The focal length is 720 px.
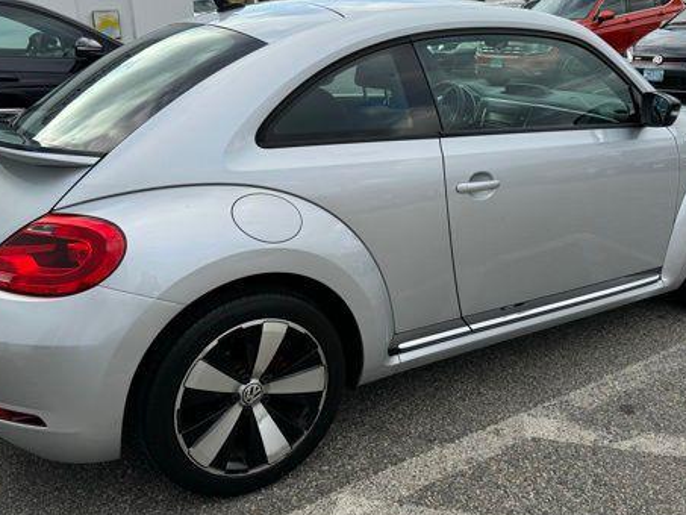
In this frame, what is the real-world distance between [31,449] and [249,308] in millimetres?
753

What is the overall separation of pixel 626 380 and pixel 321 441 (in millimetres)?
1362

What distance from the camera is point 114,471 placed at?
2521 millimetres

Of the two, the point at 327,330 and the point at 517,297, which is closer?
the point at 327,330

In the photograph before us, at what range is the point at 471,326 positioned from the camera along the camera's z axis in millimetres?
2774

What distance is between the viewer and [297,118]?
235cm

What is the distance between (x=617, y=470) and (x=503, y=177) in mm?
1095

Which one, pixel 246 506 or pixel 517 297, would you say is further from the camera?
pixel 517 297

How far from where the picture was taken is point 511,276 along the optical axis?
9.19 feet

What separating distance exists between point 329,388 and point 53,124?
1357mm

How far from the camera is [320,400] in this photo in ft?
8.03

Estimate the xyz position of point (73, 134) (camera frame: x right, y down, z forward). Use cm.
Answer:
(-90, -41, 241)

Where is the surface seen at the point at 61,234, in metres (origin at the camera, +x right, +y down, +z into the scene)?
(-0.78, -0.07, 2.01)

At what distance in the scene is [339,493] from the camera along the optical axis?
2.42 metres

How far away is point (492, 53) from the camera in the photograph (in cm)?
291

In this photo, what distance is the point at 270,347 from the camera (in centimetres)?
226

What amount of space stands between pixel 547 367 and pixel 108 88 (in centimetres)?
216

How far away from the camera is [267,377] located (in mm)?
2298

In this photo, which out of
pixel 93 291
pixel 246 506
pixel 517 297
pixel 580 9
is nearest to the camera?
pixel 93 291

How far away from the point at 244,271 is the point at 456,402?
1.24 meters

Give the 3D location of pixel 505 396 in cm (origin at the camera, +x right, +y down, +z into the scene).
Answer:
(67, 57, 299)

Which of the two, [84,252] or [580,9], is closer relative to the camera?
[84,252]

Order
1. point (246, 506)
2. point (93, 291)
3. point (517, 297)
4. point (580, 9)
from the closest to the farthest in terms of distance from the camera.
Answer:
point (93, 291)
point (246, 506)
point (517, 297)
point (580, 9)
